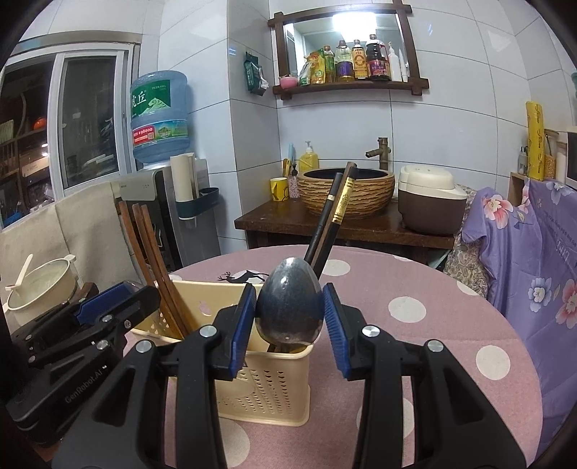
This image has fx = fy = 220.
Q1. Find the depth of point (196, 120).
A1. It's 82.4 centimetres away.

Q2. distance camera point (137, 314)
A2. Somewhere near 10.6 centimetres.

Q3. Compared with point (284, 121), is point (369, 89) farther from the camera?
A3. No

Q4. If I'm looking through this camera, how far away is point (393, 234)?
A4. 62.0 centimetres, roughly.

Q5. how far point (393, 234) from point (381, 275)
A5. That's roughly 24.2 centimetres.

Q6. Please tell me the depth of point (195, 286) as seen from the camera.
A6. It's about 18.6 centimetres away.

